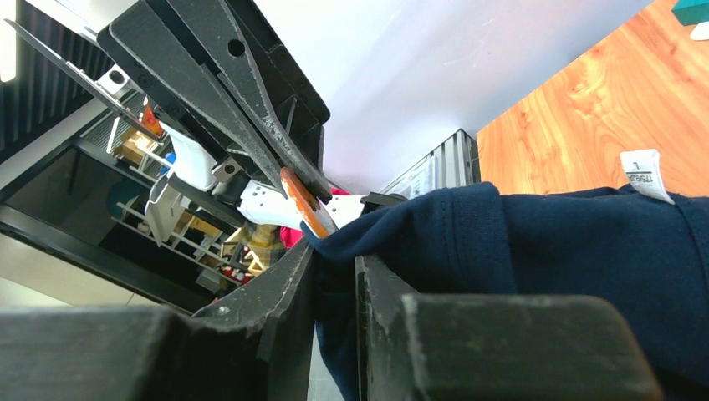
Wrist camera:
**Question:** Which one's further back, the spot at pixel [410, 98] or the spot at pixel [695, 172]?
**Answer:** the spot at pixel [410, 98]

**Question:** how about the spot at pixel [23, 301], is it farther than 100 cm from the camera
**Answer:** yes

**Question:** Quick one: the spot at pixel [213, 21] nearer the lens than the spot at pixel [525, 32]?
**Answer:** yes

**Question:** What's the z-distance of the spot at pixel [33, 80] from the camera?
**Answer:** 319.8 cm

